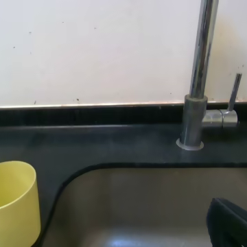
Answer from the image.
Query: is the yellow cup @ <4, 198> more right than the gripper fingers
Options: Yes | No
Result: No
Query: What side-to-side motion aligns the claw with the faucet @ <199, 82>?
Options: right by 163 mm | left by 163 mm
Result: right by 163 mm
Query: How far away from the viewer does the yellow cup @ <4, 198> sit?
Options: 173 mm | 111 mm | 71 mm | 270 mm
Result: 270 mm
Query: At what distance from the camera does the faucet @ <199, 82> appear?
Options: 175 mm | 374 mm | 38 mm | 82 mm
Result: 374 mm
